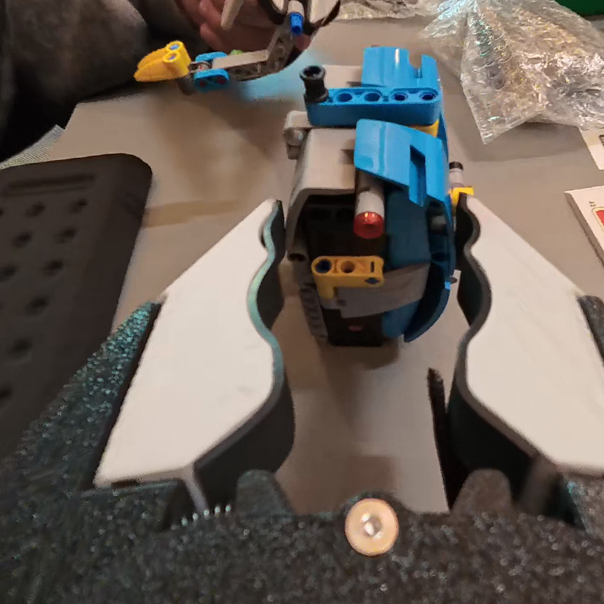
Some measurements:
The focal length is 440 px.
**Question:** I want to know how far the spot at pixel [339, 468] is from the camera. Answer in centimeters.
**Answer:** 19.1 centimeters

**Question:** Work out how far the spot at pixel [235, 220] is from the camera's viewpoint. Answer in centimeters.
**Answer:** 26.9 centimeters

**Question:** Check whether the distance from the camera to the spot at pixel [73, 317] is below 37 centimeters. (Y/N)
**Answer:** Y

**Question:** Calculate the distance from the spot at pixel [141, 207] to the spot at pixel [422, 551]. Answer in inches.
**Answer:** 10.5 inches

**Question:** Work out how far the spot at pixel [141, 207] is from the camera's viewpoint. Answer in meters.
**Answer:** 0.281 meters

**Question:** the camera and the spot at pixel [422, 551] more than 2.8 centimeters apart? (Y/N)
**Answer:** Y

